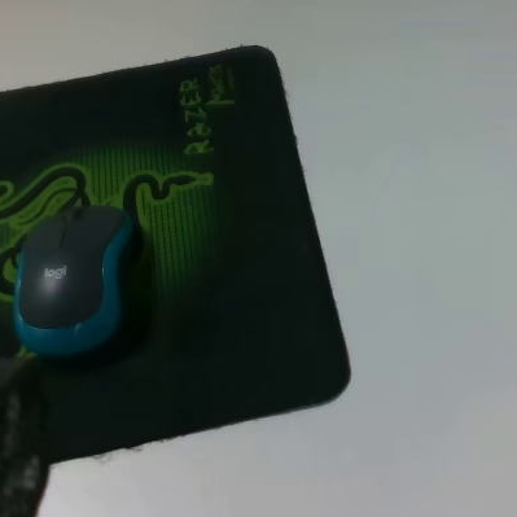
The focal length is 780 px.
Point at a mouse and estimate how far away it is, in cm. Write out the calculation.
Pixel: (74, 254)
Edge pixels: (17, 273), (120, 286)
Apparent size = √((120 - 17)² + (286 - 273)²) = 104 px
True size ≈ 5.3 cm
Depth = focal length · true size / apparent size = 780 · 5.3 / 104 = 39.8 cm
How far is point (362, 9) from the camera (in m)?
0.56
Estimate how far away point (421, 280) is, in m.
0.42
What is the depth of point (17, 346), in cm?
41.6
